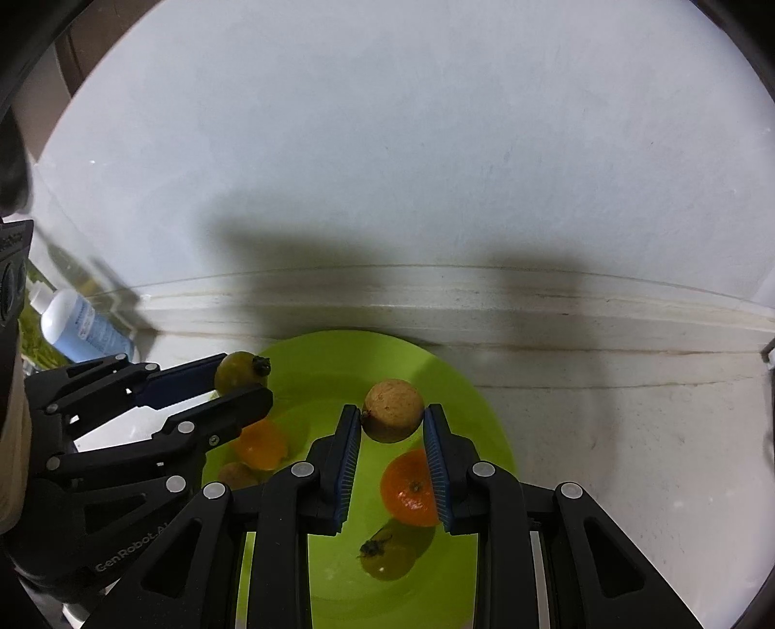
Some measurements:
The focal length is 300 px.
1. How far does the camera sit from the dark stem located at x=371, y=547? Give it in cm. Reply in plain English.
The range from the camera to the dark stem located at x=371, y=547 is 12.0 centimetres.
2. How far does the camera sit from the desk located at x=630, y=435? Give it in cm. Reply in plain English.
The range from the camera to the desk located at x=630, y=435 is 14.7 centimetres.
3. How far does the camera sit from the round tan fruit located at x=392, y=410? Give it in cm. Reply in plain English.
The range from the camera to the round tan fruit located at x=392, y=410 is 11.2 centimetres.
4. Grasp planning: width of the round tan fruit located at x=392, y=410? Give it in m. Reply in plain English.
The real width of the round tan fruit located at x=392, y=410 is roughly 0.025 metres.
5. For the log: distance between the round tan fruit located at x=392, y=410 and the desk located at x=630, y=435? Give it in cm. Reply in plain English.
Taking depth into account, the round tan fruit located at x=392, y=410 and the desk located at x=630, y=435 are 17.3 centimetres apart.
